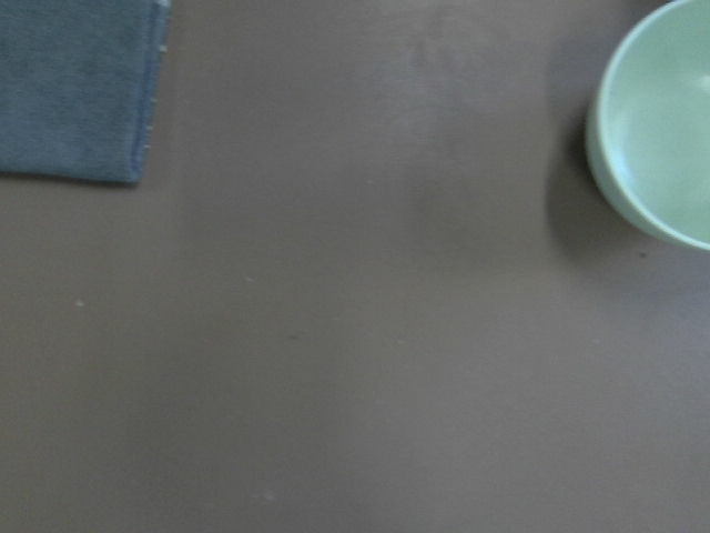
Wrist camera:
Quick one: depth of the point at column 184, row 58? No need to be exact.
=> about 0.32 meters
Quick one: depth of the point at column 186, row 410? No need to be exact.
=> about 0.30 meters
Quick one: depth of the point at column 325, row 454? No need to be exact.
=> about 0.30 meters
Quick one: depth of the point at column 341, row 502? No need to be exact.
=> about 0.30 meters
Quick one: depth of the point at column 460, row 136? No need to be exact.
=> about 0.31 meters
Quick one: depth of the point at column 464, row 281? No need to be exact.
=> about 0.31 meters
